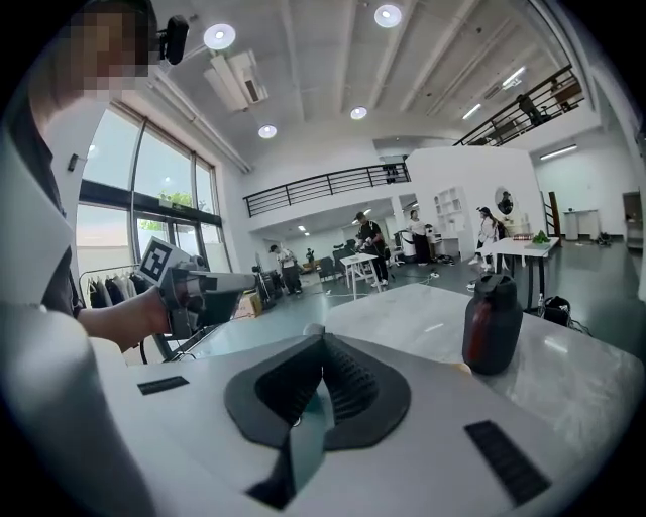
Give the depth of pixel column 288, row 224 relative to the camera. Answer in meters. Return JSON. -> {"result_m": 5.63}
Where along the depth axis is pixel column 383, row 177, counting from the camera? Answer in meters. Return JSON. -> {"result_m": 5.11}
Along the viewing direction, how far away is pixel column 334, row 268? Answer in meters. Return JSON. -> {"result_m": 4.60}
camera to pixel column 242, row 344 distance pls
Answer in meters. Return JSON. -> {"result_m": 1.94}
how far between pixel column 404, row 220 and pixel column 383, row 177
Answer in meters. Return JSON. -> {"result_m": 1.84}
What is the true 3D distance from pixel column 337, row 145 to pixel column 334, row 268? Answer in meters. Return JSON. -> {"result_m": 4.44}
How far off is pixel column 337, row 145 from whoever took this picture? Answer in meters. Return JSON. -> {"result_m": 4.82}
